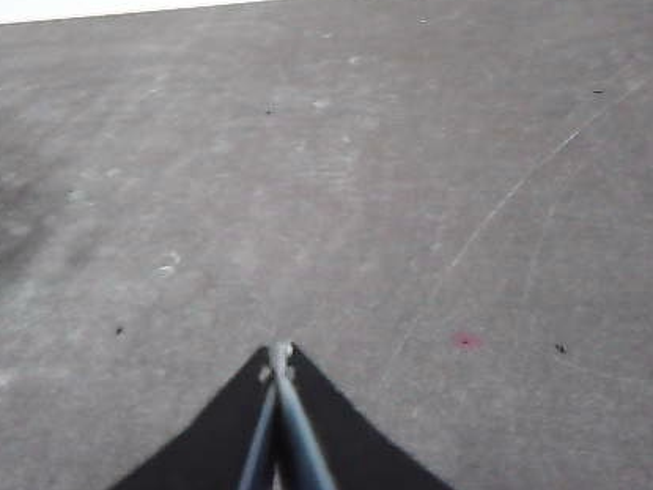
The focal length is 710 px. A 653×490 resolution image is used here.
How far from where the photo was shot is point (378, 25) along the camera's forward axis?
0.65 m

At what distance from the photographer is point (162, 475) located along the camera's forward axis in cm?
8.3

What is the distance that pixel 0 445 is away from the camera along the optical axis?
0.28m

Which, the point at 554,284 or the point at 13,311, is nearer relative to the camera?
the point at 554,284

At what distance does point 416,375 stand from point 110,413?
12.6cm

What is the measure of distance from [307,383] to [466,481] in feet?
0.52

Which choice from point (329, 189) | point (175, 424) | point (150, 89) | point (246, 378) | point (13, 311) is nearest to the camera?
point (246, 378)

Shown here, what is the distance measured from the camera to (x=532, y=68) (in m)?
0.53

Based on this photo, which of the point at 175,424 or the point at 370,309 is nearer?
the point at 175,424

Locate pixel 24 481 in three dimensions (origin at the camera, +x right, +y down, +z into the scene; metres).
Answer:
(-0.115, 0.090, 0.266)

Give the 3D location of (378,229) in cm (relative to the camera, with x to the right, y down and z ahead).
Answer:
(2.8, -0.8, 37.9)

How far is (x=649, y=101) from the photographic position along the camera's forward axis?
464 mm

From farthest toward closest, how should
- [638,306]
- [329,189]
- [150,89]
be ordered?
[150,89] > [329,189] > [638,306]

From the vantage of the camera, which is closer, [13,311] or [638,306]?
[638,306]

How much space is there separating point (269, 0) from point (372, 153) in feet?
1.25

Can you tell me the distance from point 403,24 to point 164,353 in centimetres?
43.1

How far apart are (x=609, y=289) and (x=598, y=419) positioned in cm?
7.5

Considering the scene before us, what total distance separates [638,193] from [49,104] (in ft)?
1.48

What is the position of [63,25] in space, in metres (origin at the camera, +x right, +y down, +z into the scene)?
(-0.292, -0.243, 0.767)

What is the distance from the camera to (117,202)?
43.3 cm

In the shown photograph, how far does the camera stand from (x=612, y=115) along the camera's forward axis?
1.486 feet

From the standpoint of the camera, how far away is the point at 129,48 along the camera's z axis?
2.230 ft

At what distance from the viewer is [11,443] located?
0.28 m
